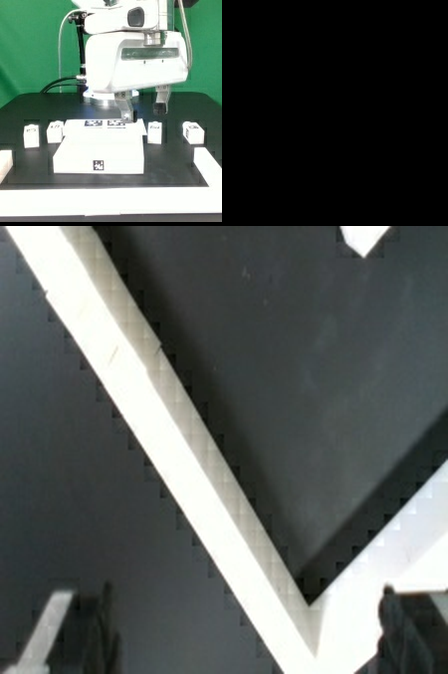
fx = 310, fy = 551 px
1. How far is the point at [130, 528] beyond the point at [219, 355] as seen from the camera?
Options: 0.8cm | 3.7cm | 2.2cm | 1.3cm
3.7cm
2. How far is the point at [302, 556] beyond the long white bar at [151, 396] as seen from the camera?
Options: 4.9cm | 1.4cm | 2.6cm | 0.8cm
4.9cm
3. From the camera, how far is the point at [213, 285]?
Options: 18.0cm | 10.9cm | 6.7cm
18.0cm
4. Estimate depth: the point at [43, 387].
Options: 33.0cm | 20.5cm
20.5cm
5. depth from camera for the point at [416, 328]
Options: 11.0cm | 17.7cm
17.7cm
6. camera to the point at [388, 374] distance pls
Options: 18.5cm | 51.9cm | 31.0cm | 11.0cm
18.5cm
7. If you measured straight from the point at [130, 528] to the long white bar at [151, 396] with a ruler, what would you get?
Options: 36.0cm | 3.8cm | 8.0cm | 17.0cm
8.0cm
